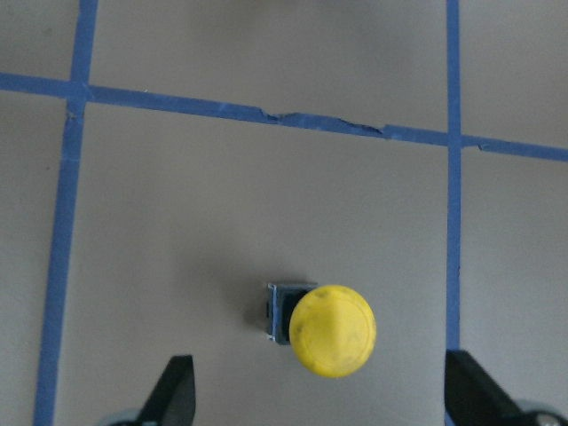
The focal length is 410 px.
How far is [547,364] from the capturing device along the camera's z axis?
28.0cm

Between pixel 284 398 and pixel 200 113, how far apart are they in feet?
0.58

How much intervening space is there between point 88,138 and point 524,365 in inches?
12.25

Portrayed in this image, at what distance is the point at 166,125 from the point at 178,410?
164 mm

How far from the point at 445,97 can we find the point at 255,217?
15.5 cm

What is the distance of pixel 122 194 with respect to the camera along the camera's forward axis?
23.3 centimetres

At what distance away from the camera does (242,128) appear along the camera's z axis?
9.85 inches

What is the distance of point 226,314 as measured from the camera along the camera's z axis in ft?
0.79

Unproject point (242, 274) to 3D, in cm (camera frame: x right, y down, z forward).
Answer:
(-2.5, 3.6, 24.3)

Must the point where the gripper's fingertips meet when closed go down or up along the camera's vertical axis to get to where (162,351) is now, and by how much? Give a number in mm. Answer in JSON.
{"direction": "down", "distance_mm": 20}

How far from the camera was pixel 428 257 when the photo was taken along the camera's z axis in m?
0.27

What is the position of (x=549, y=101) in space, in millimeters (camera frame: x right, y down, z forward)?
(192, -81, 299)

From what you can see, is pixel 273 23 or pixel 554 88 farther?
pixel 554 88

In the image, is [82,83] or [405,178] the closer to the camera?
[82,83]

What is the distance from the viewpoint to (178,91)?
0.24 metres

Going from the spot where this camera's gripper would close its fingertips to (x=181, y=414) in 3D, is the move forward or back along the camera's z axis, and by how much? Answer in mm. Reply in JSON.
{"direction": "back", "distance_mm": 31}

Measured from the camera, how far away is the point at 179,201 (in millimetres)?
239

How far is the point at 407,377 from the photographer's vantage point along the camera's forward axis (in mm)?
259

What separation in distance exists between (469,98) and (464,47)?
0.121 ft

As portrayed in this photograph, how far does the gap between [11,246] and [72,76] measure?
0.325ft

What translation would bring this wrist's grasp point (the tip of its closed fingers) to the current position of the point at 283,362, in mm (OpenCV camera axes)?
(-13, 31, 84)

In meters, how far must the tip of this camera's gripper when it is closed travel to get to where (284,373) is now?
0.09

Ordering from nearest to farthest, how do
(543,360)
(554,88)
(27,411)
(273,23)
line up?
(27,411), (273,23), (543,360), (554,88)

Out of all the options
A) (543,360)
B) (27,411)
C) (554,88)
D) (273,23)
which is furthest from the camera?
(554,88)

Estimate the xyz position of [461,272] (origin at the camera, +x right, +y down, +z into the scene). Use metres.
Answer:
(0.116, 0.039, 0.273)

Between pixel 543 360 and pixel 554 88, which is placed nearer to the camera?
pixel 543 360

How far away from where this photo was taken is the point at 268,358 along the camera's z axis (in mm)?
243
